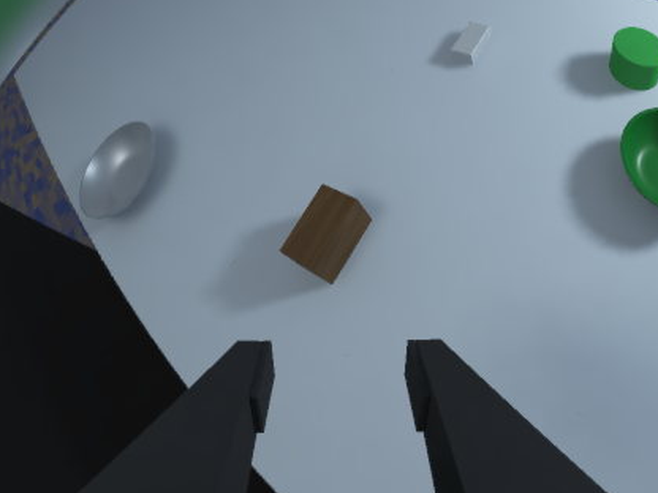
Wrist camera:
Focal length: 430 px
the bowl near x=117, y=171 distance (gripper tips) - 432 mm
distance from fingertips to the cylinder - 302 mm
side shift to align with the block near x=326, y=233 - left 8 mm
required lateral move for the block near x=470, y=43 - right
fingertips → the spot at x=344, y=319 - 171 mm
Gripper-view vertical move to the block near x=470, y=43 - up
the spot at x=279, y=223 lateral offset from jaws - left 47 mm
